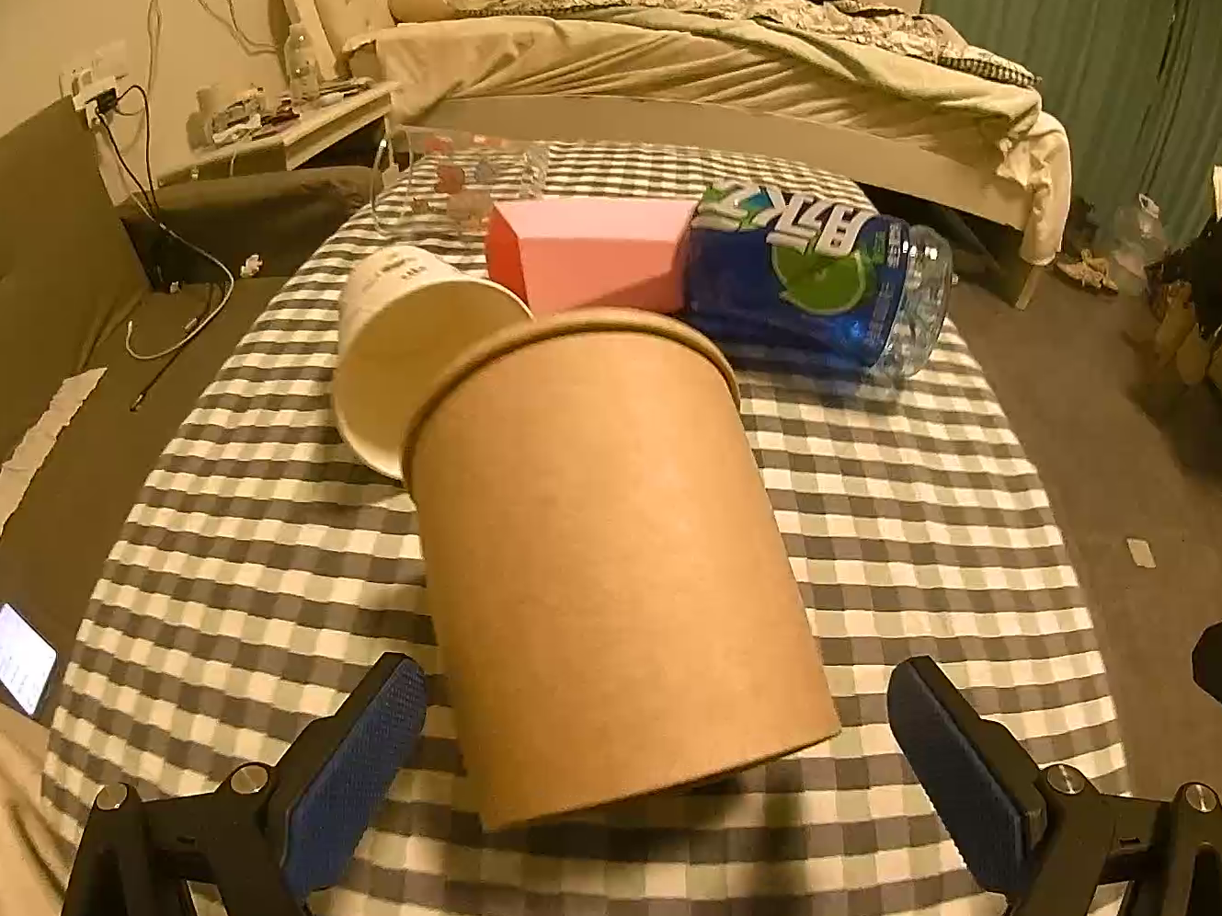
From where the camera stands, is the brown paper cup at (604, 567) or the pink box closer?
When the brown paper cup at (604, 567) and the pink box are compared by distance to the camera, the closer is the brown paper cup.
Would the brown paper cup at (604, 567) make it through a 90 mm-wide passage? Write 1 for yes and 0 for no.
1
Quick check: how far is the bed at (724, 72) from the checked tablecloth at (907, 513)?
A string stretched from the bed to the checked tablecloth would measure 1310 mm.
Compare the depth of the bed and the blue plastic bottle; which is closer to the camera?
Of the bed and the blue plastic bottle, nearest the camera position is the blue plastic bottle.
How far is the white paper cup at (410, 366) from where the picture was taken?
Measured from the camera, the white paper cup at (410, 366) is 159 mm away.
Kindly provide the distance between the white paper cup at (410, 366) and the pink box at (594, 257).
The actual distance between the white paper cup at (410, 366) and the pink box is close to 86 mm.
